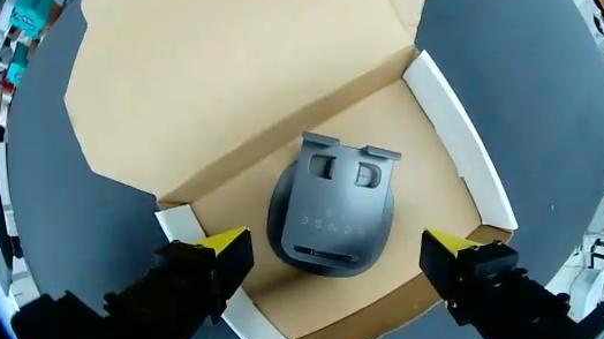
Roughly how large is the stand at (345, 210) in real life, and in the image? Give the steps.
Real span ≈ 8.1 cm
Edges: (272, 194), (392, 221)
Apparent span = √((392 - 272)² + (221 - 194)²) = 123 px
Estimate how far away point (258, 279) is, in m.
0.150
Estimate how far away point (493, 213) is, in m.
0.142
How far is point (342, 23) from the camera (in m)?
0.119
